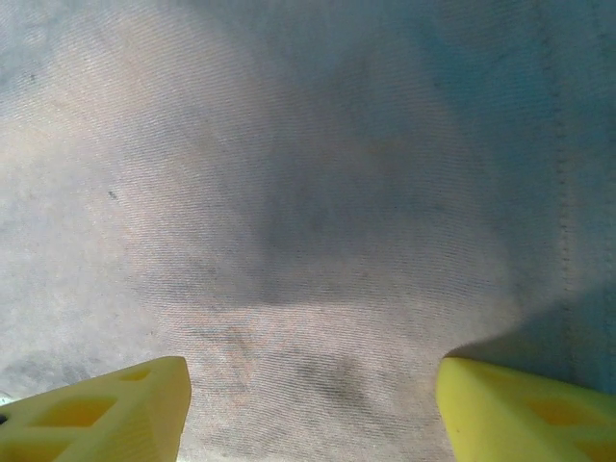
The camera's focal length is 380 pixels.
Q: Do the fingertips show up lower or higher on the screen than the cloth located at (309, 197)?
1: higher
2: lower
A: 2
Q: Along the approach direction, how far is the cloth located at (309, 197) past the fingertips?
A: 1.3 cm
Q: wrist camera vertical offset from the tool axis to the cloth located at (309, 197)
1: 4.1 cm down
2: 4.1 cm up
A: 2
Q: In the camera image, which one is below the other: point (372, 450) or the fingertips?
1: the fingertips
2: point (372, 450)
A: 2
